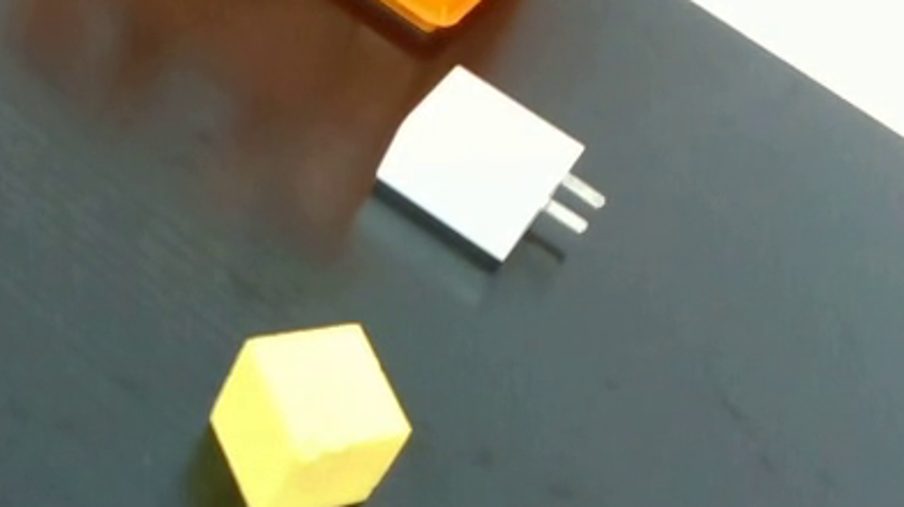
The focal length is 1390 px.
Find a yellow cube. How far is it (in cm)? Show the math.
Position in the image: (307, 422)
Opposite edges: (227, 454), (388, 384)
Span in the image = sqrt((388 - 227)^2 + (454 - 384)^2) = 176 px
Real span: about 4.8 cm
Depth = focal length * real span / span in the image = 1390 * 4.8 / 176 = 37.9 cm
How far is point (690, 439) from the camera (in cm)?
44.8
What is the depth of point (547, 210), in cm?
47.9
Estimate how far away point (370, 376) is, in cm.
37.0
